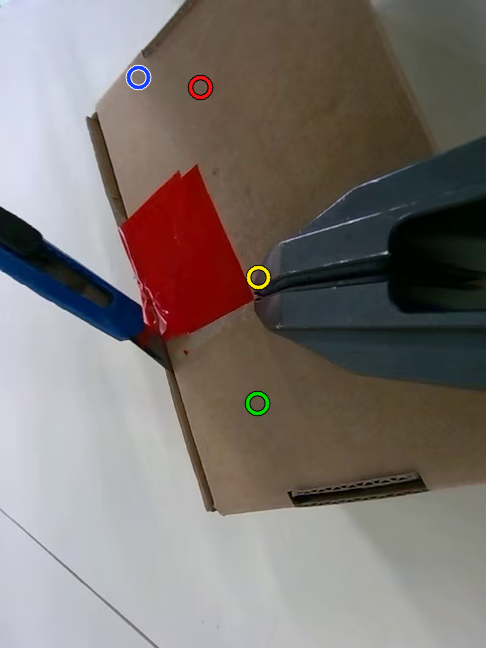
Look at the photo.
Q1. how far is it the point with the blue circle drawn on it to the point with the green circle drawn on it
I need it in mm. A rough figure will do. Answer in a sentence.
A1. The distance separating the point with the blue circle drawn on it and the point with the green circle drawn on it is roughly 114 millimeters.

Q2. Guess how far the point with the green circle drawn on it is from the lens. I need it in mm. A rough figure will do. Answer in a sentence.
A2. The estimated depth of the point with the green circle drawn on it from the camera is 113 millimeters.

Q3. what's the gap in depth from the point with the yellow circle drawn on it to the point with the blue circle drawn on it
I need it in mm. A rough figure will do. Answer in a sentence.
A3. The point with the blue circle drawn on it sits deeper in the scene than the point with the yellow circle drawn on it, by 40 millimeters.

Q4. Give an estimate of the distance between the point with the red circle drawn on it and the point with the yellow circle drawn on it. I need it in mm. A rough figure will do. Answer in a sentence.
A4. In the real scene, the point with the red circle drawn on it and the point with the yellow circle drawn on it are separated by 67 millimeters, point to point.

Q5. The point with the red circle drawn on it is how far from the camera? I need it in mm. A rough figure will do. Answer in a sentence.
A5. The camera is separated from the point with the red circle drawn on it by 117 millimeters.

